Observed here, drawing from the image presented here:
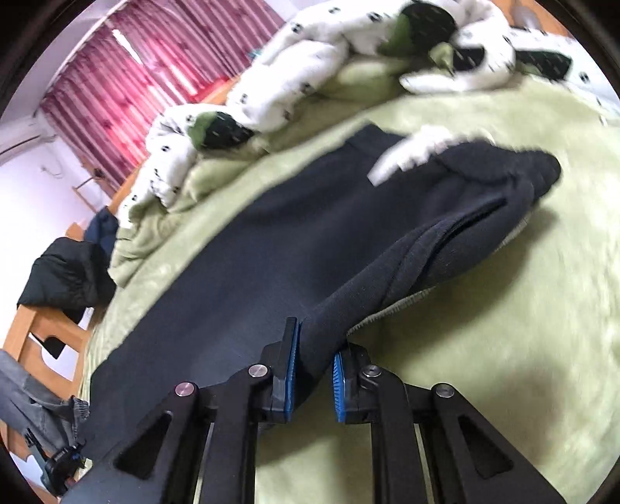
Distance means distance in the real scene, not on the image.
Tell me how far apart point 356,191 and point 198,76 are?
7.379ft

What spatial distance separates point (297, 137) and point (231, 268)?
1.243 ft

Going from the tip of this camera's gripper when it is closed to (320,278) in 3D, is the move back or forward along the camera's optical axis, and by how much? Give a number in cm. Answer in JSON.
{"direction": "forward", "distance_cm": 6.6}

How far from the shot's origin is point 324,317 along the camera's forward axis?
10.7cm

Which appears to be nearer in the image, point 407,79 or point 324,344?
point 324,344

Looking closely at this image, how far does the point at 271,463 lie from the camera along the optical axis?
0.13 m

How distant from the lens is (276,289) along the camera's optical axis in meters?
0.21

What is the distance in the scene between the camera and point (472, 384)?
103 mm

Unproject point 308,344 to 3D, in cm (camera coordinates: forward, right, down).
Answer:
(10.2, -0.3, 3.5)

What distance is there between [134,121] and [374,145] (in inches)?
95.27

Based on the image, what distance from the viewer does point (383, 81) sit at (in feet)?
1.26

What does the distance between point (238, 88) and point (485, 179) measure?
0.63 m

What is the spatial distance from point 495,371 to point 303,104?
569mm

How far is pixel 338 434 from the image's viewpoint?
0.12m

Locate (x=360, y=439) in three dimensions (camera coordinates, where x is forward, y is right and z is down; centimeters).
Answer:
(11.6, 2.8, 10.7)

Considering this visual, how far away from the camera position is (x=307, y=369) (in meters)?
0.10

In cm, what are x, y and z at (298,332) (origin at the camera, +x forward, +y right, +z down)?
(10.7, -0.7, 3.1)

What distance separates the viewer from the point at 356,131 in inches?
11.61

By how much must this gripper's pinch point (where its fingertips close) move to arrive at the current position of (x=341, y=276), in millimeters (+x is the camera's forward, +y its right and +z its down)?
(59, 21, -27)

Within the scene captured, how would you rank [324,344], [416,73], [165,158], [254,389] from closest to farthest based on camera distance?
[254,389] < [324,344] < [416,73] < [165,158]

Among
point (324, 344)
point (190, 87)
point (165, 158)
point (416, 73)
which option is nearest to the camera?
point (324, 344)

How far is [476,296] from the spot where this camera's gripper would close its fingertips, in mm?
107

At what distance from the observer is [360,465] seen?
0.342ft

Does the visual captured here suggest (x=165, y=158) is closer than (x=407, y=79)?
No

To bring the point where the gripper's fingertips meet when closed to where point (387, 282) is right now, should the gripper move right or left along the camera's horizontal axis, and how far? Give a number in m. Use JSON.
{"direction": "right", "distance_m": 0.031}

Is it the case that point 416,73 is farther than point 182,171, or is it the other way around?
point 182,171

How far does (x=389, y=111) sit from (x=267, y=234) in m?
0.36
